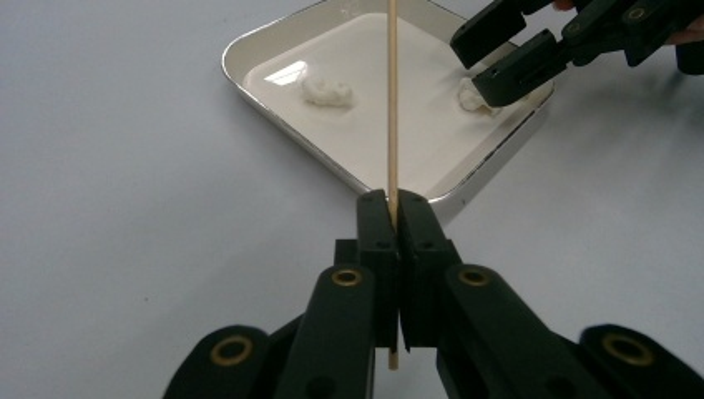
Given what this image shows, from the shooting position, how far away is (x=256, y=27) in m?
0.247

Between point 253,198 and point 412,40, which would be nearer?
point 253,198

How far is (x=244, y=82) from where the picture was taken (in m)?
0.209

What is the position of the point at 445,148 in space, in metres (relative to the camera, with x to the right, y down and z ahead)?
(0.050, -0.027, 0.192)

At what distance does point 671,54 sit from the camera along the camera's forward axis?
0.874ft

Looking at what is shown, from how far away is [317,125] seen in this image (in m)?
0.194

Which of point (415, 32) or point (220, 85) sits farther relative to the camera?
point (415, 32)

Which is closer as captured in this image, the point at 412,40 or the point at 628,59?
the point at 628,59

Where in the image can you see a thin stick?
(392, 92)

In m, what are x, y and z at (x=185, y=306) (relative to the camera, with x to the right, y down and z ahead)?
(-0.064, 0.041, 0.137)

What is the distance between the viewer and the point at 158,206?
0.161 m

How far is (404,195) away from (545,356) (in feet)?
0.178

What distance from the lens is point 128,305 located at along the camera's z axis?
0.136m

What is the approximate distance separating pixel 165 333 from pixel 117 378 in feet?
0.063

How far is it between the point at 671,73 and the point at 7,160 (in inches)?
15.83

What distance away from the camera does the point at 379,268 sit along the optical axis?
7.8 cm

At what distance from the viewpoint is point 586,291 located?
0.501 ft

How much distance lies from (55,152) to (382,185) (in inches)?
6.32
